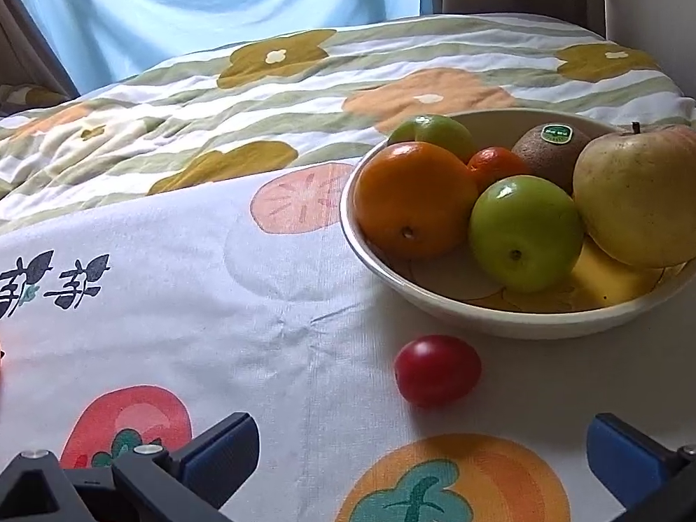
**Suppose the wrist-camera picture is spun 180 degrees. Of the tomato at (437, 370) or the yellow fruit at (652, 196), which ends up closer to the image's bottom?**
the yellow fruit

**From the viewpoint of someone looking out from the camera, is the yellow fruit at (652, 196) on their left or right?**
right

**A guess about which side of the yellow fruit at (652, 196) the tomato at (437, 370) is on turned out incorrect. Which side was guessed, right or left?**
right

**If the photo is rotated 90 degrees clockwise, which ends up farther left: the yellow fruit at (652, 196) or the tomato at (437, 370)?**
the tomato

